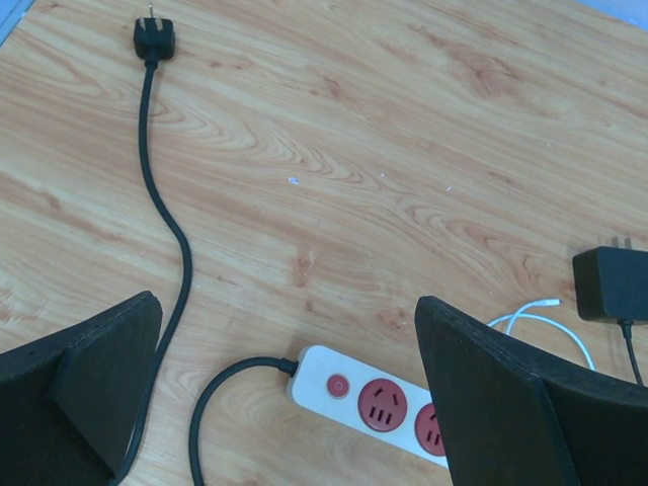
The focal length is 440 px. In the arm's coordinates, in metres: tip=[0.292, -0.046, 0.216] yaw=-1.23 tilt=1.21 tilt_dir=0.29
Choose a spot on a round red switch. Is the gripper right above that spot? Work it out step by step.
Round red switch: at (338, 384)
Going straight down, the gripper lands at: (254, 355)
Offset right in the picture: about 0.061 m
Offset up in the picture: about -0.020 m
Picture right, in the arm's axes = (cos(yaw), sin(yaw)) = (cos(-1.23), sin(-1.23)) = (0.334, -0.942)
Picture up, in the arm's axes = (-sin(yaw), cos(yaw)) = (0.942, 0.334)
Move = offset right * picture right + offset up * picture up = 0.061 * (0.334, -0.942) + (-0.020) * (0.942, 0.334) = (0.002, -0.064) m
Target = tip + move = (0.292, -0.046) + (0.002, -0.064) = (0.294, -0.110) m
Length of the move = sqrt(0.002^2 + (-0.064)^2) = 0.064 m
Lined up (within 0.02 m)? 0.064 >= 0.02, so no
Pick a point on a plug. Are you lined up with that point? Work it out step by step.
Plug: at (153, 35)
Going straight down, the gripper lands at: (254, 355)
Offset right in the picture: about -0.103 m
Offset up in the picture: about 0.268 m
Picture right, in the arm's axes = (cos(yaw), sin(yaw)) = (cos(-1.23), sin(-1.23)) = (0.334, -0.942)
Picture up, in the arm's axes = (-sin(yaw), cos(yaw)) = (0.942, 0.334)
Move = offset right * picture right + offset up * picture up = -0.103 * (0.334, -0.942) + 0.268 * (0.942, 0.334) = (0.218, 0.187) m
Target = tip + move = (0.292, -0.046) + (0.218, 0.187) = (0.510, 0.141) m
Length of the move = sqrt(0.218^2 + 0.187^2) = 0.287 m
Lined up (within 0.02 m)? 0.287 >= 0.02, so no
